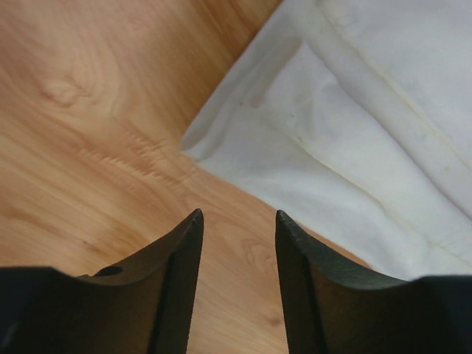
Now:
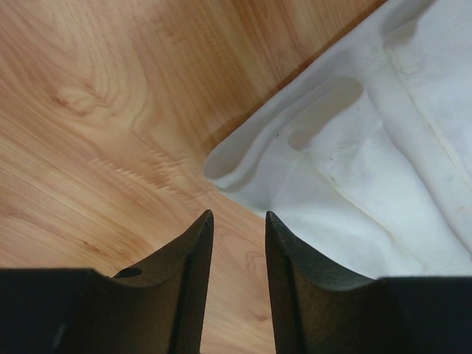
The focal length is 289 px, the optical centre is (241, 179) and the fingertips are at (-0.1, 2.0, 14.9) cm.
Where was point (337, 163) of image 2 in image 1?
[298, 119]
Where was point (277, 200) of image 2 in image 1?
[252, 166]
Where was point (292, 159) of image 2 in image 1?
[257, 123]
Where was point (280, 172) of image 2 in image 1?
[249, 137]
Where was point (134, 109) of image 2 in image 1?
[112, 96]
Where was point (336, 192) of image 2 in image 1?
[307, 154]
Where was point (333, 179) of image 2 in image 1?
[300, 138]
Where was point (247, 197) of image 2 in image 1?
[220, 161]
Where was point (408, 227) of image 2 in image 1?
[395, 191]
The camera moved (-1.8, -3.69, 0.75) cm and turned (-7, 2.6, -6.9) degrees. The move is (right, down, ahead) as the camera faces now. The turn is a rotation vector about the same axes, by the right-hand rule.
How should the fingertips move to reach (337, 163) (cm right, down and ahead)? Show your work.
In image 1: (298, 119)
Lens distortion: small
With the camera's turn undone = (298, 119) rotated by (7, -2.6, 6.9) degrees = (295, 89)
Disparity in y = 89 - 163 = -74 px
Pixels from centre = 89 - 179 = -90 px
Depth = (focal length * move down - pixels from centre * move ahead) / disparity = (289 * (-3.69) - (-90) * 0.75) / (-74) = (-1066.41 - (-67.5)) / (-74) = -998.91 / (-74) = 13.5 cm
Right of the camera = (x - centre x) * depth / focal length = (337 - 241) * 13.5 / 289 = 4.5 cm
Down from the camera = (y - centre y) * depth / focal length = (163 - 179) * 13.5 / 289 = -0.7 cm
From the fingertips = (right, down, depth) - fingertips = (4.5, -0.7, 13.5) - (-0.1, 2.0, 14.9) = (4.6, -2.7, -1.4) cm
Between the fingers? no
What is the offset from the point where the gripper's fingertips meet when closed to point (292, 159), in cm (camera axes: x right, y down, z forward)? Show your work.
In image 1: (257, 123)
Lens distortion: small
With the camera's turn undone = (257, 123) rotated by (7, -2.6, 6.9) degrees = (253, 87)
Disparity in y = 87 - 159 = -72 px
Pixels from centre = 87 - 179 = -92 px
Depth = (focal length * move down - pixels from centre * move ahead) / disparity = (289 * (-3.69) - (-92) * 0.75) / (-72) = (-1066.41 - (-69)) / (-72) = -997.41 / (-72) = 13.9 cm
Right of the camera = (x - centre x) * depth / focal length = (292 - 241) * 13.9 / 289 = 2.5 cm
Down from the camera = (y - centre y) * depth / focal length = (159 - 179) * 13.9 / 289 = -1.0 cm
From the fingertips = (right, down, depth) - fingertips = (2.5, -1.0, 13.9) - (-0.1, 2.0, 14.9) = (2.6, -3.0, -1.0) cm
Between the fingers? no
